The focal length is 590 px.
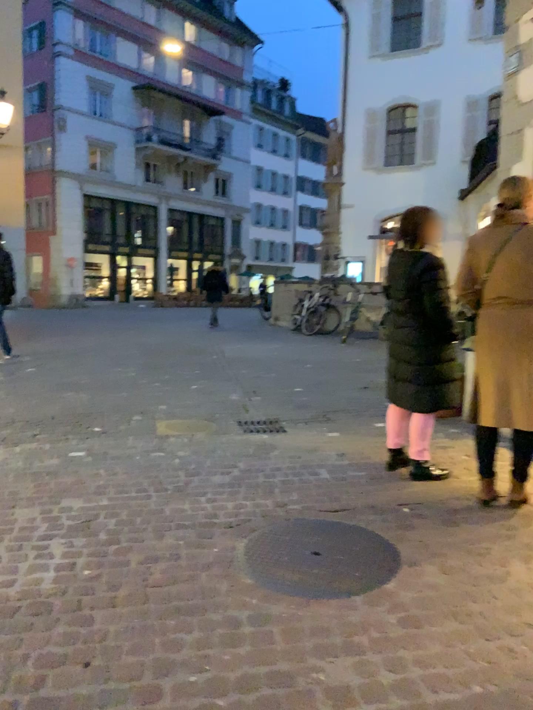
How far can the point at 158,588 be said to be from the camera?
2.34m

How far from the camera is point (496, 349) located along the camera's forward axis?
2.97 metres

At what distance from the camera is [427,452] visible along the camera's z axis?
3873 millimetres

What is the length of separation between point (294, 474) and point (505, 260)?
175cm

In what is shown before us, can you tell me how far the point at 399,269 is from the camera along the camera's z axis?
3.46 metres

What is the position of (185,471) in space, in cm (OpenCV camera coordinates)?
(-50, 78, 369)

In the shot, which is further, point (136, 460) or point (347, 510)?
point (136, 460)

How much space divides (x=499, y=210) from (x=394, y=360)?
1.03m

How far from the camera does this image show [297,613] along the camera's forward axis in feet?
7.14

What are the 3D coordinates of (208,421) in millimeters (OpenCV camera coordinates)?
(-468, 609, 4840)

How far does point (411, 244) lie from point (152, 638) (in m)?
2.44

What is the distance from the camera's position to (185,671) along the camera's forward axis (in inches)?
73.0

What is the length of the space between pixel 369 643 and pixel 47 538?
1.58 metres

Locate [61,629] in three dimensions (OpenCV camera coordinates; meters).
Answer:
(-0.72, 0.99, 2.08)

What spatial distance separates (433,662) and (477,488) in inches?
64.4

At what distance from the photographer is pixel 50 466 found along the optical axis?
3766mm

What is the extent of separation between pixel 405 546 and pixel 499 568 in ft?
1.34

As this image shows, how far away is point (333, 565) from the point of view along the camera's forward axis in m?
2.53

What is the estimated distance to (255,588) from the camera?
2.35m
